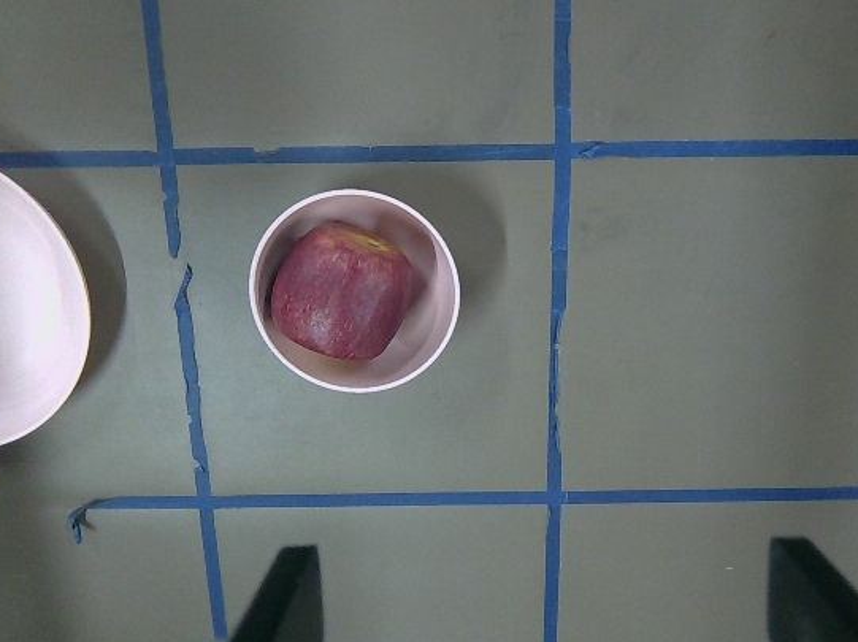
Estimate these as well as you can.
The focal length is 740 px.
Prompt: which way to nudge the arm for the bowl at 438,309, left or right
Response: Left

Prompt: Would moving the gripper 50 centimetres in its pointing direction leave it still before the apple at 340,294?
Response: No

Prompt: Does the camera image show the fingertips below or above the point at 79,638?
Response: Above

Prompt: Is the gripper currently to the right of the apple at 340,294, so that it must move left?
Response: Yes

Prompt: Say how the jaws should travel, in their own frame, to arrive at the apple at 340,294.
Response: 9.6 centimetres to the left, 3.1 centimetres up and 25.8 centimetres forward

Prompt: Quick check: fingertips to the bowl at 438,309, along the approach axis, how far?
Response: 29.7 centimetres

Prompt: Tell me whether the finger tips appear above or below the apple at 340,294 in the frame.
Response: Below

